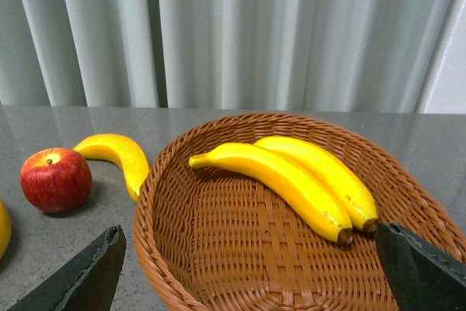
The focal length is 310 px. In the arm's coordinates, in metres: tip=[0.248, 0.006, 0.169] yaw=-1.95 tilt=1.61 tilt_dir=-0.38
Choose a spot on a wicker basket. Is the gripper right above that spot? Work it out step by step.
Wicker basket: at (235, 264)
Where the gripper would land: below the image
Offset right in the image ≈ 0.005 m
Offset up in the image ≈ 0.123 m
Image right, in the arm's axes = (cos(yaw), sin(yaw)) = (cos(-1.95), sin(-1.95)) = (-0.370, -0.929)
Image up, in the arm's axes = (-sin(yaw), cos(yaw)) = (0.929, -0.370)
Move = offset right × image right + offset up × image up = 0.005 × (-0.370, -0.929) + 0.123 × (0.929, -0.370) = (0.112, -0.050) m
New position = tip + move = (0.248, 0.006) + (0.112, -0.050) = (0.360, -0.044) m
Length of the move = √(0.112² + (-0.050)²) = 0.123 m
Lined up (within 0.02 m)? 0.123 ≥ 0.02, so no
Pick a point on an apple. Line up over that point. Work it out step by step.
Apple: at (55, 175)
Where the gripper would land: below the image
Offset right in the image ≈ -0.180 m
Offset up in the image ≈ 0.200 m
Image right, in the arm's axes = (cos(yaw), sin(yaw)) = (cos(-1.95), sin(-1.95)) = (-0.370, -0.929)
Image up, in the arm's axes = (-sin(yaw), cos(yaw)) = (0.929, -0.370)
Move = offset right × image right + offset up × image up = -0.180 × (-0.370, -0.929) + 0.200 × (0.929, -0.370) = (0.252, 0.093) m
New position = tip + move = (0.248, 0.006) + (0.252, 0.093) = (0.500, 0.099) m
Length of the move = √(0.252² + 0.093²) = 0.269 m
Already lined up (within 0.02 m)? 0.269 ≥ 0.02, so no
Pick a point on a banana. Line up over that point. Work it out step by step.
Banana: at (292, 183)
Where the gripper would land: below the image
Offset right in the image ≈ 0.069 m
Offset up in the image ≈ 0.202 m
Image right, in the arm's axes = (cos(yaw), sin(yaw)) = (cos(-1.95), sin(-1.95)) = (-0.370, -0.929)
Image up, in the arm's axes = (-sin(yaw), cos(yaw)) = (0.929, -0.370)
Move = offset right × image right + offset up × image up = 0.069 × (-0.370, -0.929) + 0.202 × (0.929, -0.370) = (0.162, -0.139) m
New position = tip + move = (0.248, 0.006) + (0.162, -0.139) = (0.410, -0.133) m
Length of the move = √(0.162² + (-0.139)²) = 0.213 m
Already lined up (within 0.02 m)? 0.213 ≥ 0.02, so no
